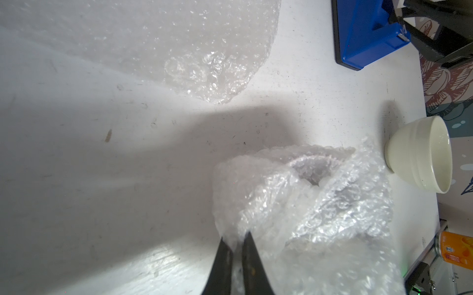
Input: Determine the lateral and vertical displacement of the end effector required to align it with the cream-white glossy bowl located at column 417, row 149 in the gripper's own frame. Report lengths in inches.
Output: 10.8 inches to the right / 1.2 inches down
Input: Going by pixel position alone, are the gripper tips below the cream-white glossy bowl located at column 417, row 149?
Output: yes
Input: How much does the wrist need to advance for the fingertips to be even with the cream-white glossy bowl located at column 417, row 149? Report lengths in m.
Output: 0.156 metres
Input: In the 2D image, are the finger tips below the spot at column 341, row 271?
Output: no
